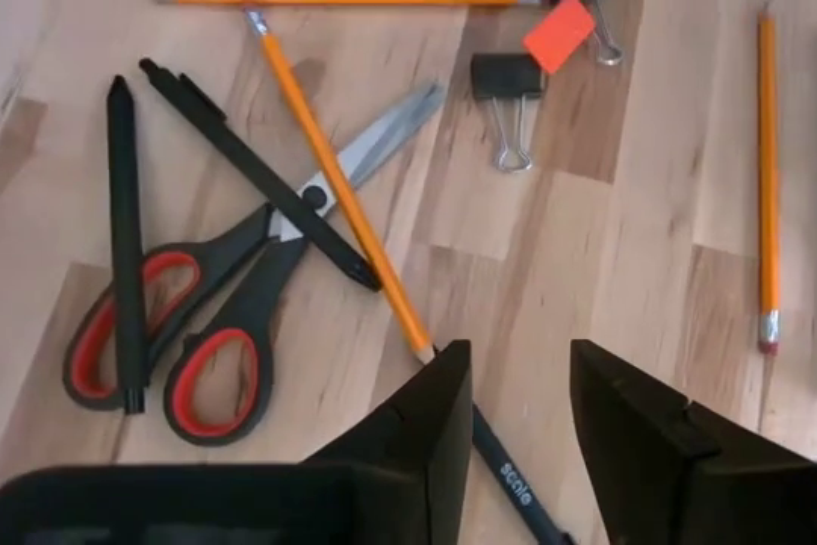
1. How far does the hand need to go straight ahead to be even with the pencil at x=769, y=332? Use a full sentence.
Ignoring sideways offset, the pencil at x=769, y=332 is ahead of the fingertips along the approach axis by 0.112 m.
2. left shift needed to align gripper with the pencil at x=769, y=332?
no
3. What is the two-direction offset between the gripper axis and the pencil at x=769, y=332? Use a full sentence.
To line the gripper up with the pencil at x=769, y=332 in its own frame, it should move 0.126 m right and 0.052 m down.
